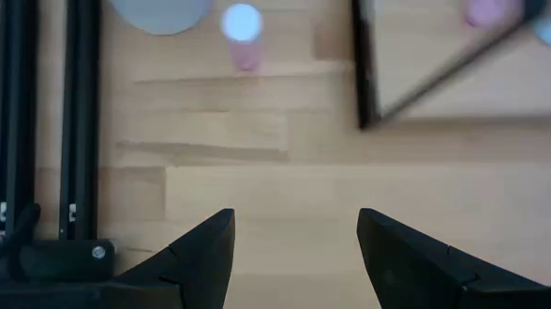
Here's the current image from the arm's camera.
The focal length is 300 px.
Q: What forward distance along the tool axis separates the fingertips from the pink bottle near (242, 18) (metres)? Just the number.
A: 0.140
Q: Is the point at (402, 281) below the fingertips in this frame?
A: yes
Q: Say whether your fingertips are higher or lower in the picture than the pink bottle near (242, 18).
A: lower
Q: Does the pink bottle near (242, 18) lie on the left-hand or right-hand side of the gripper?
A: left
